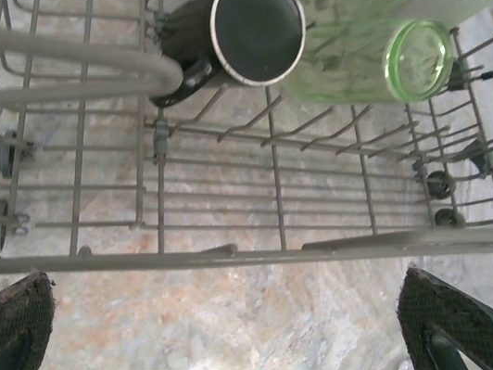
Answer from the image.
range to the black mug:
248 millimetres
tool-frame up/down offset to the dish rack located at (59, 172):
Down 65 millimetres
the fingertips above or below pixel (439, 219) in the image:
Below
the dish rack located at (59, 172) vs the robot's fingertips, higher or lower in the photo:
Higher
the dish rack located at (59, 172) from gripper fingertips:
235 millimetres
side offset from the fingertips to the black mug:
Right 9 millimetres
